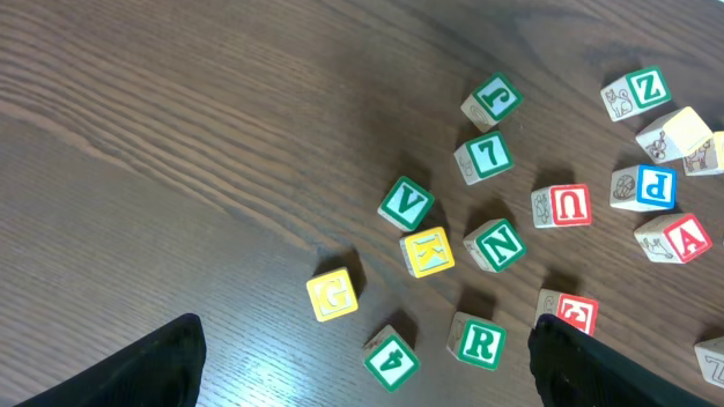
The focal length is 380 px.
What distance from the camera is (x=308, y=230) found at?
0.980 ft

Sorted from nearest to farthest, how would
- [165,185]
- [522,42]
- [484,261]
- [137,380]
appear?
[137,380] → [484,261] → [165,185] → [522,42]

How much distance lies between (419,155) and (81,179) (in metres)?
0.271

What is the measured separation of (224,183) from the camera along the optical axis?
30.1cm

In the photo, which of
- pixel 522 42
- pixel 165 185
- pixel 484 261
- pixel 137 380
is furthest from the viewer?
pixel 522 42

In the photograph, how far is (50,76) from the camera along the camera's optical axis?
0.306 m

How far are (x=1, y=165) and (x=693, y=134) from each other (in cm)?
54.2

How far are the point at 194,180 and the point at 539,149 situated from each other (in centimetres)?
28.4

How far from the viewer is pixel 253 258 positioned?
0.295 metres

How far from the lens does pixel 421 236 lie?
0.270 meters

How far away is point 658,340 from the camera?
0.977ft

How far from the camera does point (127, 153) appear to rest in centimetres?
30.1

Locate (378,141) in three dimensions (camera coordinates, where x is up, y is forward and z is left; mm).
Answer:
(51, 309, -14)

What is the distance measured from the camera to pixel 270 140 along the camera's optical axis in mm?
306

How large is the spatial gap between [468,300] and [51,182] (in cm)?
34.4

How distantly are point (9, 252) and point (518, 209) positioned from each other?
402 millimetres

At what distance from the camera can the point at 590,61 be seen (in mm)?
322

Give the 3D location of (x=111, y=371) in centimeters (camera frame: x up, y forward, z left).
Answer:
(-2.9, 6.5, 4.3)

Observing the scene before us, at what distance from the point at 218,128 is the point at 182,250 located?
101 mm

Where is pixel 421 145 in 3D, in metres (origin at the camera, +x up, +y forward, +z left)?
(0.048, 0.309, -0.049)

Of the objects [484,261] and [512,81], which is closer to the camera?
[484,261]

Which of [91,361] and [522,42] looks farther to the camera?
[522,42]

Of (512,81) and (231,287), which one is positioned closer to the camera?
(231,287)
